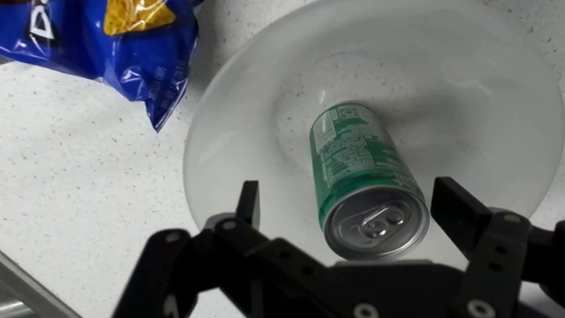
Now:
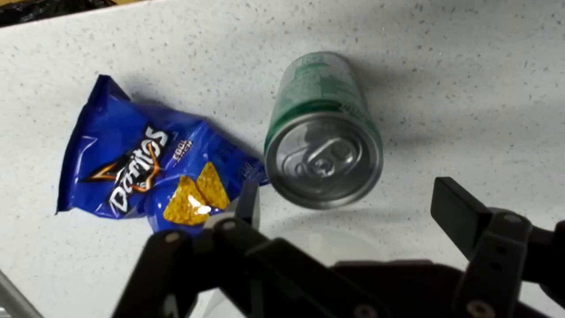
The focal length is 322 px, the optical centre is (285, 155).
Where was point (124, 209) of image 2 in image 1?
[50, 35]
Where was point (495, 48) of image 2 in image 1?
out of view
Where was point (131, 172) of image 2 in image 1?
out of view
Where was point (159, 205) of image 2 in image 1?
[95, 18]
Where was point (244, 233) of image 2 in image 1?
on the gripper
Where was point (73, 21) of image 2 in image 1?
out of view
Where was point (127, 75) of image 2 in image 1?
out of view
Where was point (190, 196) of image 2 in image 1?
out of view
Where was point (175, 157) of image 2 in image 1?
out of view
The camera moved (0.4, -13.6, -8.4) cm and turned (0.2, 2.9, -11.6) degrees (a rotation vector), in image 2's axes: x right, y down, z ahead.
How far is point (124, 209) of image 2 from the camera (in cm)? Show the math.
In image 1: (50, 35)
Lens distortion: small
Without the rotation = (50, 35) rotated by (-0.2, -2.9, 11.6) degrees = (55, -16)
Parallax in y = -16 − 209 = -225 px
Pixels from centre = -16 − 155 = -171 px
Depth = (focal length × move down − pixels from centre × move ahead) / parallax = (322 × (-13.6) − (-171) × (-8.4)) / (-225) = (-4379.2 − 1436.4) / (-225) = -5815.6 / (-225) = 25.8 cm
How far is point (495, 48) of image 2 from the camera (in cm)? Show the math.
In image 1: out of view, so can't triangulate
Estimated depth ≈ 21.4 cm
